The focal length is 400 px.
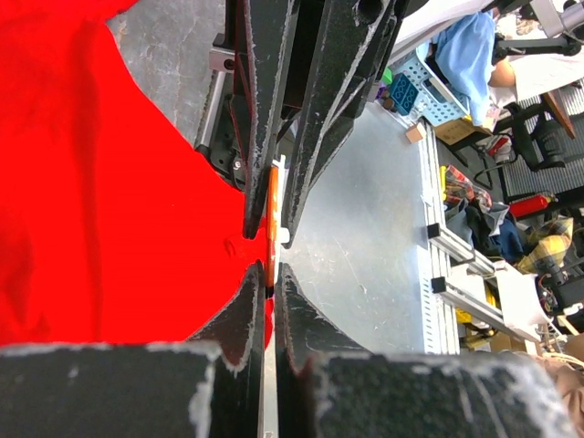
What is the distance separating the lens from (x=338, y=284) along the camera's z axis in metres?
0.553

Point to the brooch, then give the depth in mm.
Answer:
(273, 224), 121 mm

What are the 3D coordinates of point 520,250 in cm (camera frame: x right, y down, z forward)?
(73.9, 10.2, 130.1)

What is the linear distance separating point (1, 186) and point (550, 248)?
1.416m

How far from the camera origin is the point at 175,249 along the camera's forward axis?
0.387 meters

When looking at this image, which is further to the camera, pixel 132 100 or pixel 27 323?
pixel 132 100

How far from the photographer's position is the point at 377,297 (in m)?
0.606

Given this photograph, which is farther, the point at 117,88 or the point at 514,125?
the point at 514,125

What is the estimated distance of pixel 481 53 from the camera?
3.030 feet

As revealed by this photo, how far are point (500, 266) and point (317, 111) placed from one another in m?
0.920

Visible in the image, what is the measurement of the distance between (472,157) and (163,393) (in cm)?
401.0

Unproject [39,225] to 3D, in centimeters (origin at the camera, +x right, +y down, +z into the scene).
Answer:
(-20.4, 0.5, 30.9)

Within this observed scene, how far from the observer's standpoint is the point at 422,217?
0.794 metres

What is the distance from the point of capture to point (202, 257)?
0.404 metres

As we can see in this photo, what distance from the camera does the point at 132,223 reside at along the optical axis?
14.38 inches

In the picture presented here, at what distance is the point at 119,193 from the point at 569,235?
136.1cm

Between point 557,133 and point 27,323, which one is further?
point 557,133

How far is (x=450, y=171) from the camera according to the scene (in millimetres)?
1313
